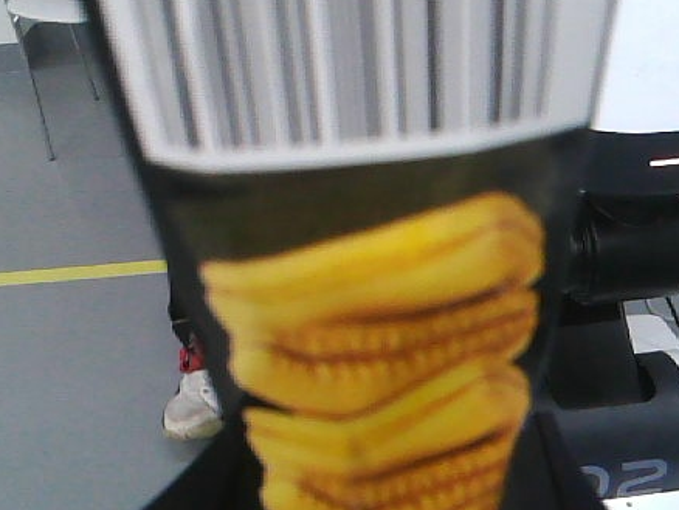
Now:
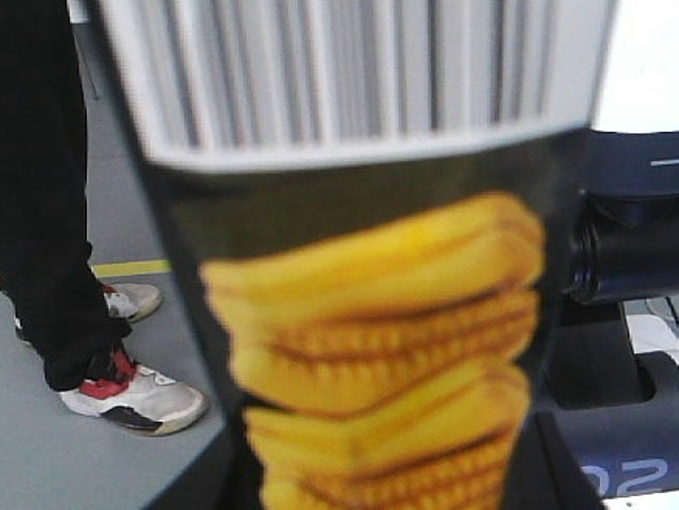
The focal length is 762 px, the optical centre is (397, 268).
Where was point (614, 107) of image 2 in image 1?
[614, 107]
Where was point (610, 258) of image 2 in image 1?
[609, 258]
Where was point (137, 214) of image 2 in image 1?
[137, 214]
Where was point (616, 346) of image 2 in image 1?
[615, 346]
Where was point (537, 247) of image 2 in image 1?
on the gripper
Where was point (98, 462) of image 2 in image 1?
[98, 462]
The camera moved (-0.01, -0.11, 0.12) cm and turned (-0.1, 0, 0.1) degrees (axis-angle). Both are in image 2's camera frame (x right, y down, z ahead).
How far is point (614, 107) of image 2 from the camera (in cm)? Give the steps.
Same point in image 1: (614, 107)
Lens distortion: small
With the camera's turn undone = (614, 107) rotated by (0.1, 0, -0.1) degrees = (614, 105)
Disparity in y = 105 - 107 = -2 px, too small to triangulate
Depth ≈ 61.4 cm
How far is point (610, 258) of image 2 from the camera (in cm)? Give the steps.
Same point in image 1: (609, 258)
Lens distortion: small
With the camera's turn undone = (609, 258) rotated by (0.1, 0, -0.1) degrees = (609, 256)
Disparity in y = 256 - 258 = -2 px, too small to triangulate
Depth ≈ 77.2 cm
